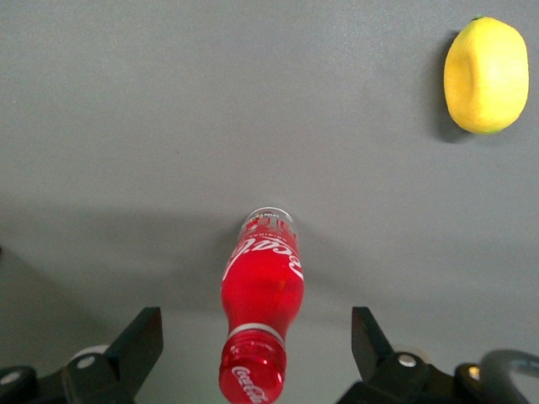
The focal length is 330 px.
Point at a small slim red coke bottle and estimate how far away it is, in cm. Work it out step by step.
Position in the image: (263, 279)
Edge pixels: (223, 305), (299, 307)
Size in pixels = √((299 − 223)² + (307 − 305)²) = 76 px
Physical size ≈ 4.4 cm
Depth = focal length × physical size ÷ size in pixels = 330 × 4.4 ÷ 76 = 19.1 cm
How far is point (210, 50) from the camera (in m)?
0.270
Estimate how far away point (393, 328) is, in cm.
33.4
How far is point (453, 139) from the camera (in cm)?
28.8
